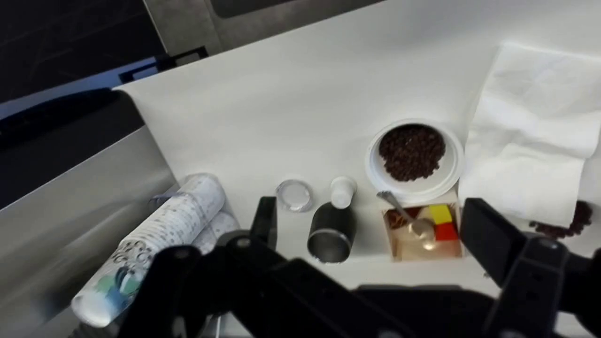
> The black tumbler: how wide?
3.0 inches wide.
> Tell me how far into the scene the yellow block sits, measured from the camera.
22.7 inches.
> What's the as-the-crow-flies distance from the yellow block at x=439, y=210 to the metal spoon at x=420, y=226?
Approximately 1.6 inches.
